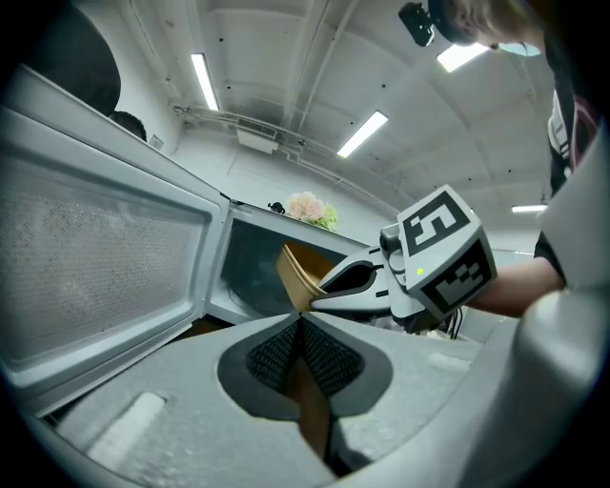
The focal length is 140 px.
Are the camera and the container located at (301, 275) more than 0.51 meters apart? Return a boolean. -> False
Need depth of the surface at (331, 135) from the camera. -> Approximately 2.93 meters.
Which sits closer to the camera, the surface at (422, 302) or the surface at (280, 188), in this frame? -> The nearer one is the surface at (422, 302).
